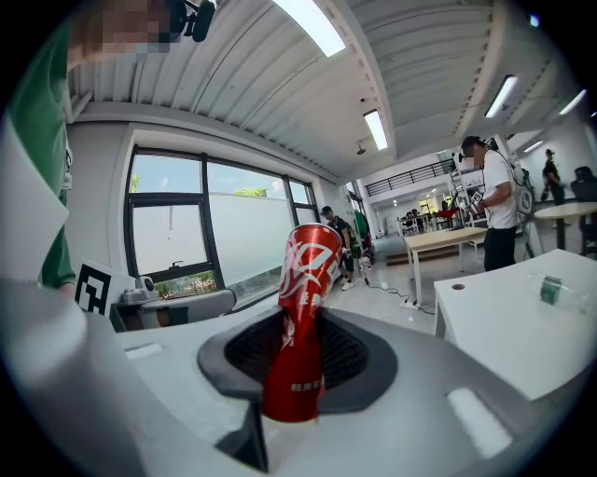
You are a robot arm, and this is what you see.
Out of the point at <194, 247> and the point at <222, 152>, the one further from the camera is the point at <222, 152>.
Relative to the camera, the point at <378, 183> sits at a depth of 14.5 ft.
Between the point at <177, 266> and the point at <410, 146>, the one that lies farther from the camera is the point at <410, 146>.
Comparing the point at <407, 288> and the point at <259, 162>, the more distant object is the point at <259, 162>.
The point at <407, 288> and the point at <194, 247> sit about 9.7 ft from each other.
